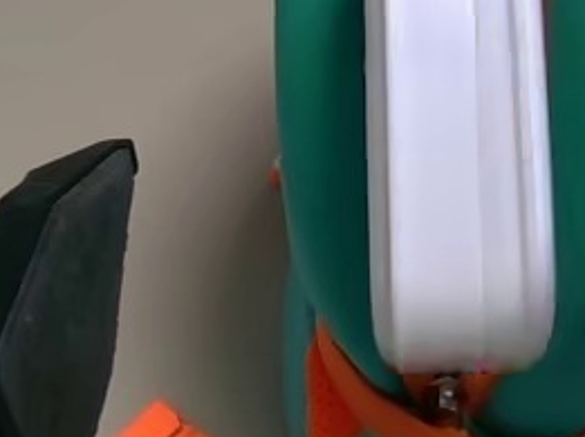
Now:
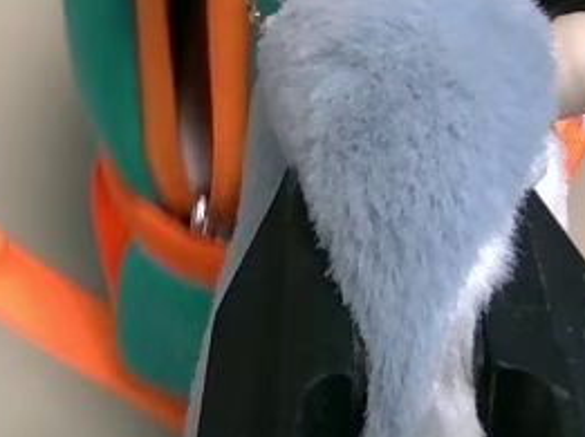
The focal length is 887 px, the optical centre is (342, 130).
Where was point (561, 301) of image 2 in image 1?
on the gripper
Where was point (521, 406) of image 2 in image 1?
on the gripper
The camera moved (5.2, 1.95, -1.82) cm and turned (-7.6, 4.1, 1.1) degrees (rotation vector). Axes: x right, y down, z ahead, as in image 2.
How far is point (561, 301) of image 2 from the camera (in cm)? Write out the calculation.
Match in image 1: it moves with the camera, so can't triangulate
Depth ≈ 9.2 cm
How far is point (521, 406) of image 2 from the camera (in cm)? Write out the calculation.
Match in image 1: it moves with the camera, so can't triangulate
Depth ≈ 8.4 cm
